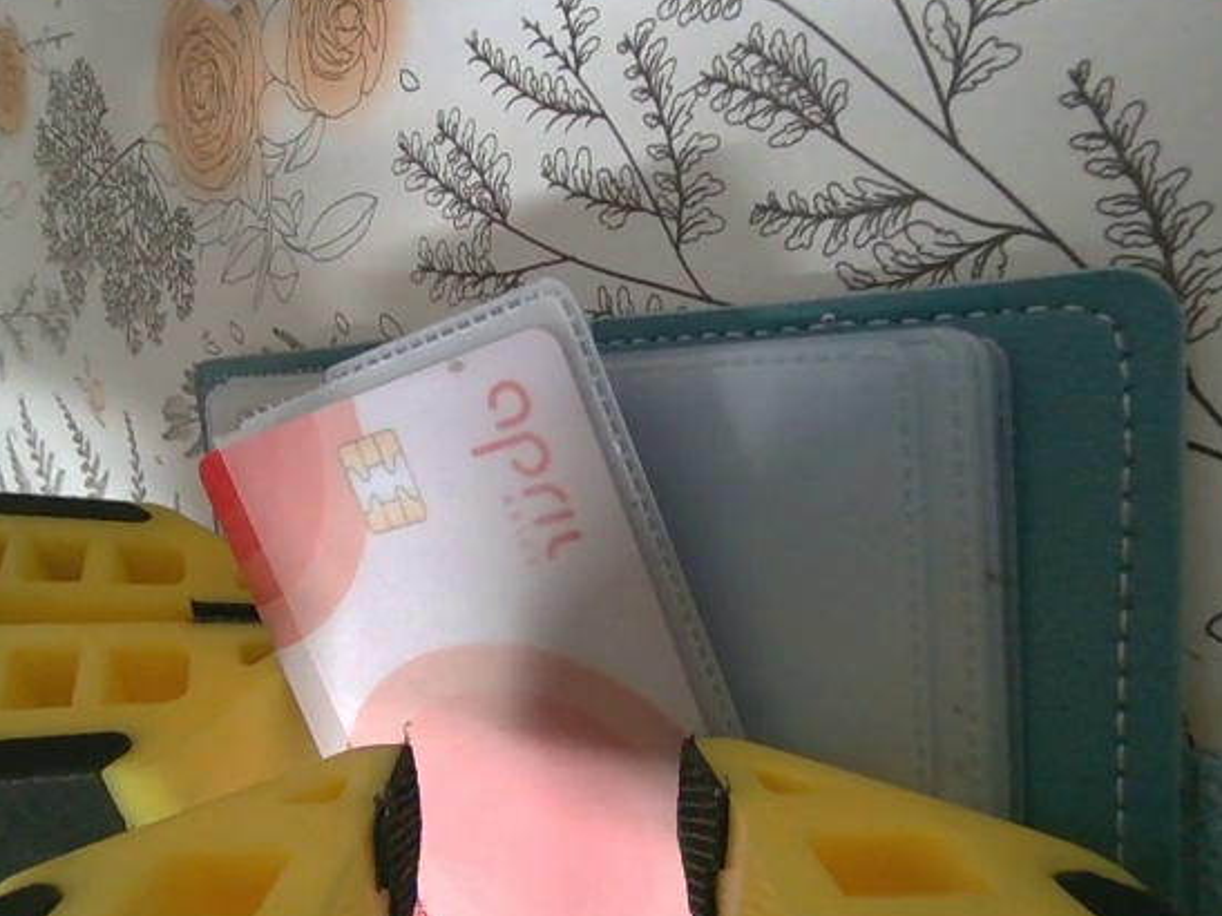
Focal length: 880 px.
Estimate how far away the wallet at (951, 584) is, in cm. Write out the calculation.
Physical span ≈ 4.5 cm
Edges: (694, 586), (1179, 584)
Apparent span = √((1179 - 694)² + (586 - 584)²) = 485 px
Distance = focal length · physical span / apparent span = 880 · 4.5 / 485 = 8.2 cm
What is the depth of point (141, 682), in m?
0.113
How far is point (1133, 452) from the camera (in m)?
0.074
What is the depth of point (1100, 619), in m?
0.077
